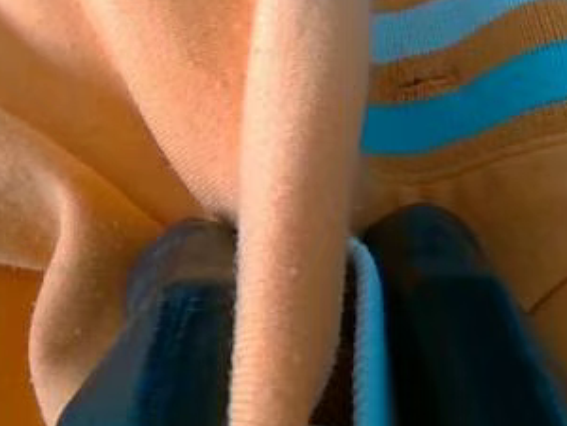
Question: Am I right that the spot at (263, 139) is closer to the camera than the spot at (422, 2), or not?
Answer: yes

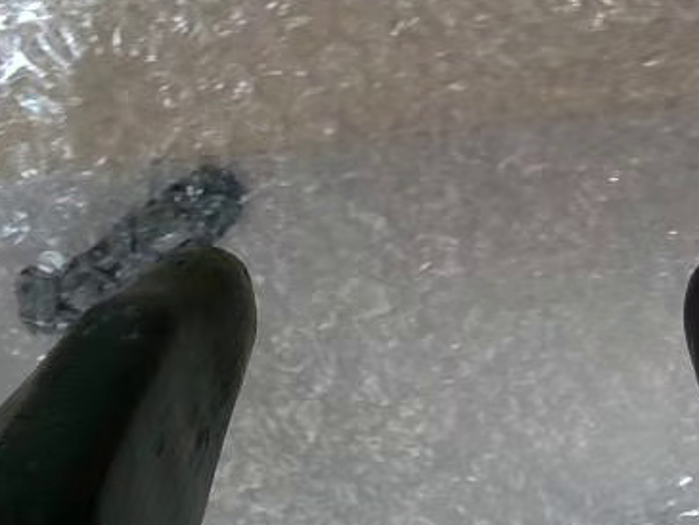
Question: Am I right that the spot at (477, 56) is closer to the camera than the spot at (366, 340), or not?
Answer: yes

